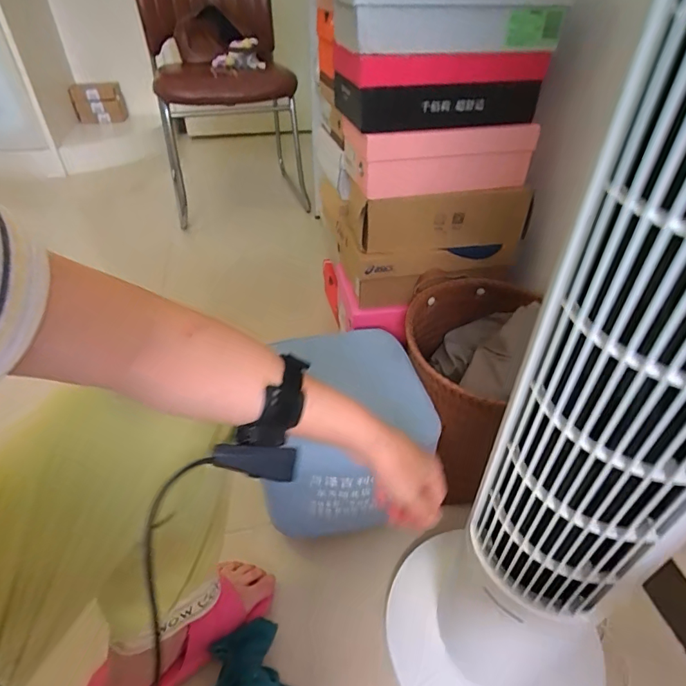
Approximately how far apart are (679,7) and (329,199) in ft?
3.098

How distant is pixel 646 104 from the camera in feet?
0.613

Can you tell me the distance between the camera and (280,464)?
38.0 centimetres

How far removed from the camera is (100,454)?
377mm

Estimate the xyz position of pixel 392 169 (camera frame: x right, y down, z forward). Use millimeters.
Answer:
(82, -285, 740)

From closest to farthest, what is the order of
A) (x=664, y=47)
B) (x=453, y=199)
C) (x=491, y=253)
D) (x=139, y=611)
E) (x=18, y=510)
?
(x=664, y=47) → (x=18, y=510) → (x=139, y=611) → (x=453, y=199) → (x=491, y=253)

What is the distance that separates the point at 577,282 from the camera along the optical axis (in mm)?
251

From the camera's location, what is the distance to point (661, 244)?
195mm

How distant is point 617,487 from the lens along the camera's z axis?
0.275 meters

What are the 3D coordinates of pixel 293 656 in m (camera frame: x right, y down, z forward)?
(-0.096, 0.613, 0.878)

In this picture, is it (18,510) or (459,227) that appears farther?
(459,227)

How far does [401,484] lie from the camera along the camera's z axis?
0.420 m

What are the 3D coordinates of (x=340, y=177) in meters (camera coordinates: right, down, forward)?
(-0.005, -0.341, 0.928)

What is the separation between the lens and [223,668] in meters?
0.567

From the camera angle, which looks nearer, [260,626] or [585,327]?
[585,327]

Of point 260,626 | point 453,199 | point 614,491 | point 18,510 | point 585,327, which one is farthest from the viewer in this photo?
point 453,199

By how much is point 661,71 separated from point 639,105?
15mm

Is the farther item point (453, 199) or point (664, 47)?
point (453, 199)

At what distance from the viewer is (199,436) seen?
38.7 cm

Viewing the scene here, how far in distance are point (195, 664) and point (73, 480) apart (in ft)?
1.187

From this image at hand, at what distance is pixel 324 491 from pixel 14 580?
0.359 m

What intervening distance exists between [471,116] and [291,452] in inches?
24.94

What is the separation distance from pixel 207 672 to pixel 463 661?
0.333m
